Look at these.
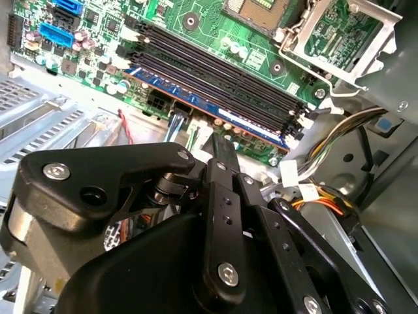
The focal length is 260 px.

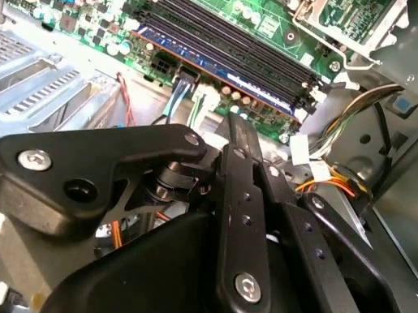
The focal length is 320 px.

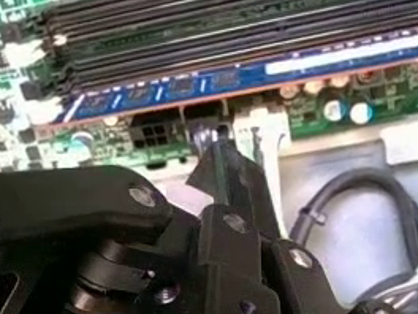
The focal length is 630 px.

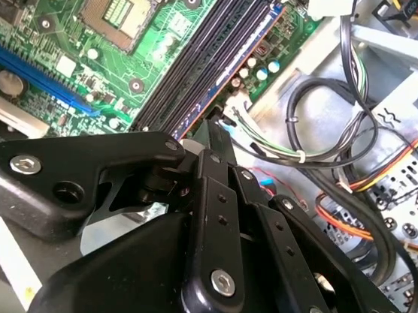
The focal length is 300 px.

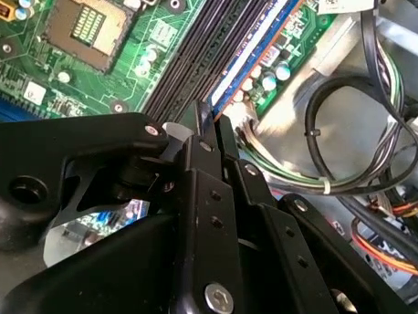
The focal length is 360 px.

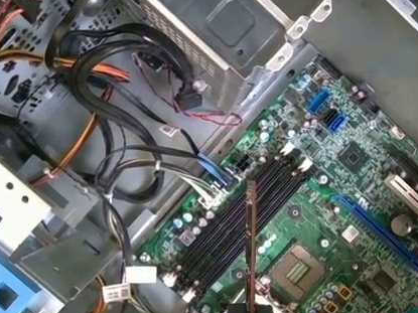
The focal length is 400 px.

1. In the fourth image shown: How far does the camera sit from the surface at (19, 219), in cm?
About 6.4 cm.
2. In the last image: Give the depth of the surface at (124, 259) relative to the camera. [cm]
About 31.8 cm.
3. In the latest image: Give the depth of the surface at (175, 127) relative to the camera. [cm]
About 34.9 cm.
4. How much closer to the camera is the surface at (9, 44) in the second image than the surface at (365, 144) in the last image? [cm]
12.2 cm.
